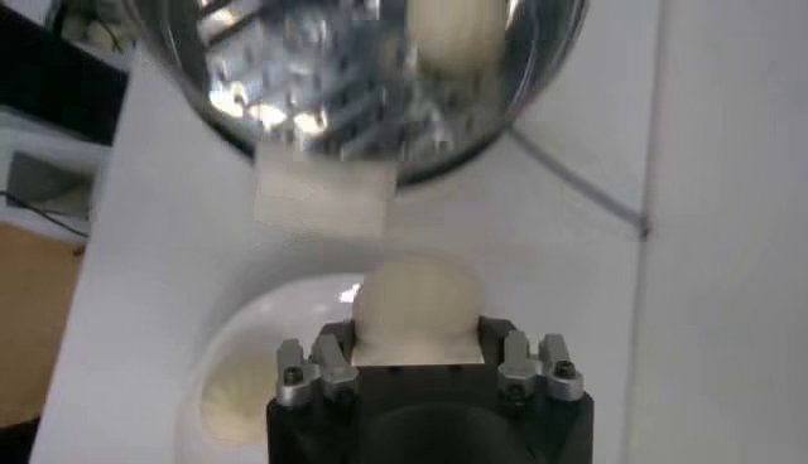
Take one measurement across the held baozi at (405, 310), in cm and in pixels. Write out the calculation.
True size ≈ 7.0 cm
Opposite edges: (354, 310), (480, 310)
Apparent size = 480 − 354 = 126 px
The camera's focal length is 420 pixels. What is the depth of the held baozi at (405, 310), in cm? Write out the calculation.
Distance = focal length × true size ÷ apparent size = 420 × 7.0 ÷ 126 = 23.3 cm
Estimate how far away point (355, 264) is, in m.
0.45
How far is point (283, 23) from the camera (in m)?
0.31
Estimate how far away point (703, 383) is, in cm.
37.2
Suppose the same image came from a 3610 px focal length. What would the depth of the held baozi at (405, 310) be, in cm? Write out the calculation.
Distance = focal length × true size ÷ apparent size = 3610 × 7.0 ÷ 126 = 200.6 cm
